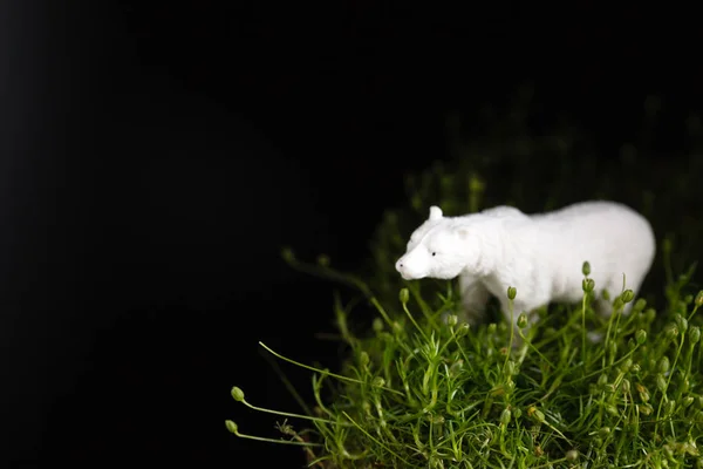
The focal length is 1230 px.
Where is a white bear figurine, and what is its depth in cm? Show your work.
Pixel: (532, 255)
Opposite edges: (398, 259), (654, 250)
Apparent size = √((654 - 398)² + (259 - 250)²) = 256 px
Actual size ≈ 4.6 cm
Depth = focal length × actual size / apparent size = 1230 × 4.6 / 256 = 22.1 cm
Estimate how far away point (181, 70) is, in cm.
30.4
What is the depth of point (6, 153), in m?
0.292
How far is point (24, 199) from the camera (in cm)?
29.6
